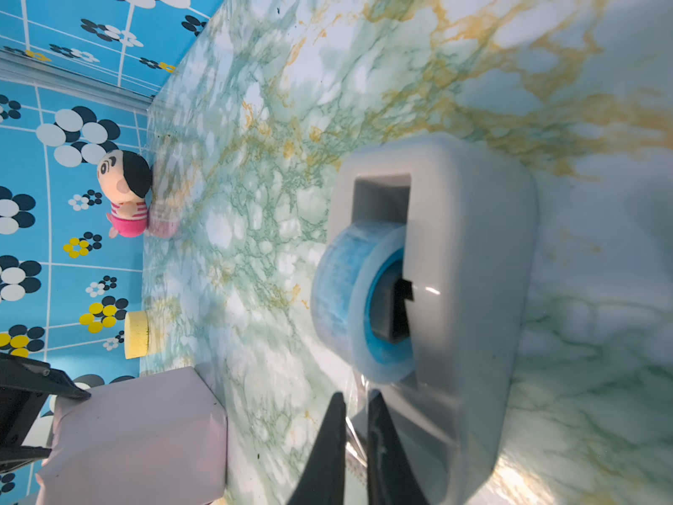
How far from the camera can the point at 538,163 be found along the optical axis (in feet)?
0.302

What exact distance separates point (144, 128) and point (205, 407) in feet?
2.428

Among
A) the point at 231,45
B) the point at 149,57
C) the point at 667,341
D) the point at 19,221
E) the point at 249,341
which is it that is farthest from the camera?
the point at 19,221

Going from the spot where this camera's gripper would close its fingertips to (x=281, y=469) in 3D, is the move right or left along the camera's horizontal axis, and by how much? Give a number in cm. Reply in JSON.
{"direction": "left", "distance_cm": 4.6}

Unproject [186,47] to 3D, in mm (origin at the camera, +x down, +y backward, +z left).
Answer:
(-326, -483, 254)

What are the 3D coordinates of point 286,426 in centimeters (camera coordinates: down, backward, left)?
(11.9, -21.1, 3.6)

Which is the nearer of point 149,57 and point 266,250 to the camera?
point 266,250

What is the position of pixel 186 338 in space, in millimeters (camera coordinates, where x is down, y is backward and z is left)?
(112, -406, 209)

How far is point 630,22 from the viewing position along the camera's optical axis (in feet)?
0.250

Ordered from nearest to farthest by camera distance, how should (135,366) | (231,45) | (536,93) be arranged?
(536,93)
(231,45)
(135,366)

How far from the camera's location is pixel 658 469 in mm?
73

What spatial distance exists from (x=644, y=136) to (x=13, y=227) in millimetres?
974

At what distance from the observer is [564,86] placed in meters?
0.087

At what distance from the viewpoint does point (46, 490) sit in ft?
0.726

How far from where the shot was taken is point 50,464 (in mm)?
229

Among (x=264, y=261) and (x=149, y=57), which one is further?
(x=149, y=57)

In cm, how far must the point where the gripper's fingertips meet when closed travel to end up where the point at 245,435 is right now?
21.8

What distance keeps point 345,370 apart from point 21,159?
34.49 inches

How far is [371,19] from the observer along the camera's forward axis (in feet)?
0.491

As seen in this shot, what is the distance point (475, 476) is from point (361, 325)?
6.7 cm

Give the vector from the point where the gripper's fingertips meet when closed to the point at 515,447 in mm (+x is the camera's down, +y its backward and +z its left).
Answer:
(15, -3, -59)

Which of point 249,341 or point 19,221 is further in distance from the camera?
point 19,221

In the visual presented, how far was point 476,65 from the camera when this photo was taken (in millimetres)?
108

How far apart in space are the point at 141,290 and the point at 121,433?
0.639 meters

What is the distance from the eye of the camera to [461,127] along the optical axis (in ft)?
0.370

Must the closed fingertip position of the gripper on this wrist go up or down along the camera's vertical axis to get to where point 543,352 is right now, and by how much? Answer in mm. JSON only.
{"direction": "up", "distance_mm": 18}

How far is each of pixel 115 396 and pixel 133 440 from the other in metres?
0.078
